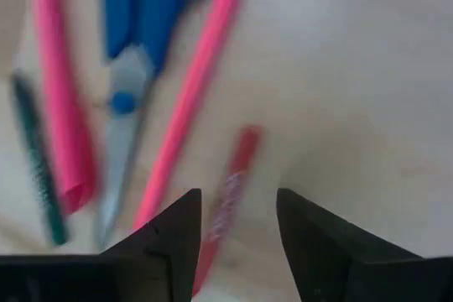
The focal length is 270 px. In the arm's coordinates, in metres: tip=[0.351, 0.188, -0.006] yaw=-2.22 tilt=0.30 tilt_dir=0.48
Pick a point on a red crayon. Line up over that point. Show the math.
Red crayon: at (226, 205)
Where the gripper would land: (242, 194)
Error right in the picture ≈ -0.006 m
Error up in the picture ≈ -0.006 m
Picture right, in the arm's axes = (cos(yaw), sin(yaw)) = (cos(-2.22), sin(-2.22)) = (-0.605, -0.797)
Picture up, in the arm's axes = (-sin(yaw), cos(yaw)) = (0.797, -0.605)
Move = error right × picture right + error up × picture up = -0.006 × (-0.605, -0.797) + (-0.006) × (0.797, -0.605) = (-0.001, 0.008) m
Target = tip + move = (0.351, 0.188) + (-0.001, 0.008) = (0.350, 0.196) m
Distance to move = √((-0.001)² + 0.008²) = 0.008 m
Already lined up (within 0.02 m)? 0.008 < 0.02, so yes
